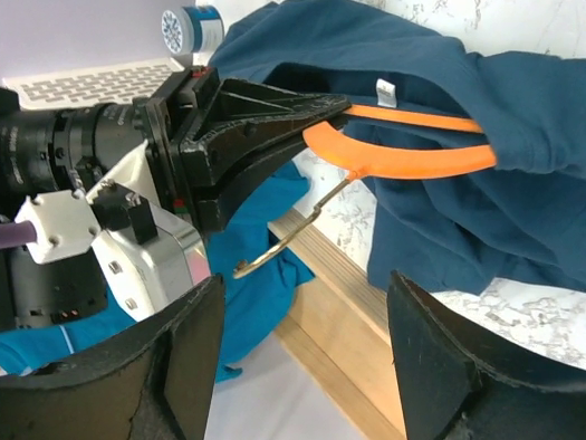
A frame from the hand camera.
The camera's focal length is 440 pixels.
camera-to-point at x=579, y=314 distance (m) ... 0.399
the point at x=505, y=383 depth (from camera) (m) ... 0.061
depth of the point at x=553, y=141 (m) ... 0.211
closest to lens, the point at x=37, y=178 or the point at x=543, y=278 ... point at x=37, y=178
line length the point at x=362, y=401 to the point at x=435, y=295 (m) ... 0.278
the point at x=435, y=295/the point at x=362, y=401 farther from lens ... point at x=362, y=401
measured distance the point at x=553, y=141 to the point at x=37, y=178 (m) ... 0.265
